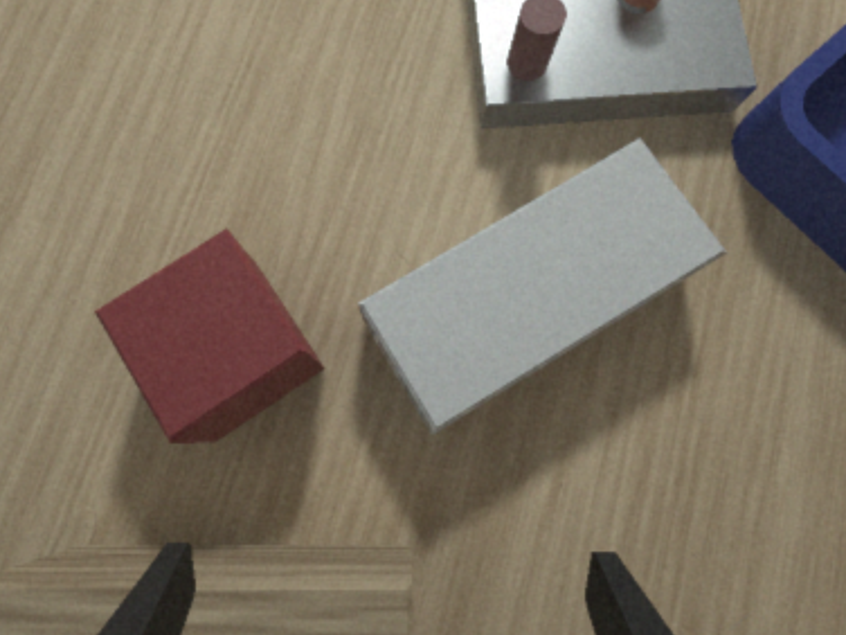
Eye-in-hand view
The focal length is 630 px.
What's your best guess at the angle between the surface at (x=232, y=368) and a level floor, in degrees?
0°
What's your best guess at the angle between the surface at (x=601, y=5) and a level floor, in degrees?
0°
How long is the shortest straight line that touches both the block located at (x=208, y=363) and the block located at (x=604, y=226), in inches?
0.8 inches
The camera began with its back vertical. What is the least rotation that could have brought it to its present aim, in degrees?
79°
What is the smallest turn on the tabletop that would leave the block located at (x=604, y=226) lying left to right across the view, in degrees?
31°
